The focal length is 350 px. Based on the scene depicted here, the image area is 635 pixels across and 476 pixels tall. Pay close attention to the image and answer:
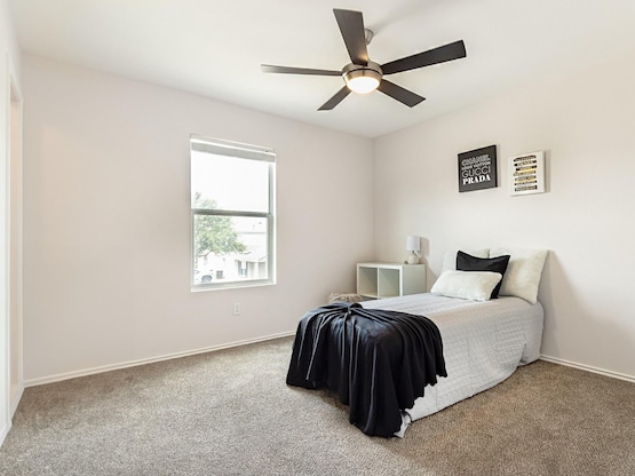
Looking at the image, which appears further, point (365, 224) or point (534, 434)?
point (365, 224)

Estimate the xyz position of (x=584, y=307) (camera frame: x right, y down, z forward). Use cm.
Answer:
(227, 59, 292)

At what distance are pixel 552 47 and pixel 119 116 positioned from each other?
357 centimetres

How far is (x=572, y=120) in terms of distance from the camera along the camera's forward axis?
297 centimetres

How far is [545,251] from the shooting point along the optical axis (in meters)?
3.13

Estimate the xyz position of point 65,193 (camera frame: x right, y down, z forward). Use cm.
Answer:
(-204, -36, 296)

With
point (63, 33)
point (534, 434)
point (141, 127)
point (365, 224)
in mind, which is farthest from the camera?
point (365, 224)

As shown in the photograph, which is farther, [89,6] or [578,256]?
[578,256]

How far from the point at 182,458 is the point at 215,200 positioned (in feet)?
8.11

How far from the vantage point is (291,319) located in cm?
422

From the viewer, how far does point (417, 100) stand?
8.96 feet

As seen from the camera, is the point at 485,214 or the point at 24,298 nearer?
the point at 24,298

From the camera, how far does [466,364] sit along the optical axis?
7.96ft

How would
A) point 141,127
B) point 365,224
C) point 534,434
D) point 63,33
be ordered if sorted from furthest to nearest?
point 365,224 → point 141,127 → point 63,33 → point 534,434

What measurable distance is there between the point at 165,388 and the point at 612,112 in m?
4.10

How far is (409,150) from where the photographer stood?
4.47 m

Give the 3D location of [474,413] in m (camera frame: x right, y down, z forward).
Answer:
(0.99, 1.10, 2.19)

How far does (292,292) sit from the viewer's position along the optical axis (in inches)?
167

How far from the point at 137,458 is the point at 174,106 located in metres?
2.92

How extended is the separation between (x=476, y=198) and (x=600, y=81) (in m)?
1.40

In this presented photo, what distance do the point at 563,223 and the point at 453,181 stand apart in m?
1.23

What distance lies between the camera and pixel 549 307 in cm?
314

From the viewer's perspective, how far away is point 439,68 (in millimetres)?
2910
